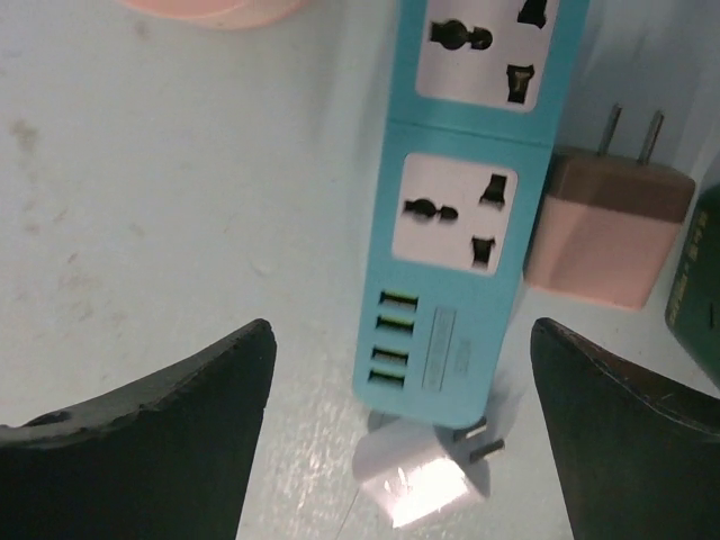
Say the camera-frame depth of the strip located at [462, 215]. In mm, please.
Somewhere near 146 mm.
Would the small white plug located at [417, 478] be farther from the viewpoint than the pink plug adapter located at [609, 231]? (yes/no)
yes
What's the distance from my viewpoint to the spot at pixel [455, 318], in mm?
The spot at pixel [455, 318] sits about 158 mm away.
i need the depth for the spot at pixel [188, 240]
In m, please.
Approximately 0.21 m.
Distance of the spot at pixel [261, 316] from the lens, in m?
It's about 0.21 m away.
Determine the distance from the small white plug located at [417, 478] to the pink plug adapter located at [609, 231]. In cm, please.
~12 cm
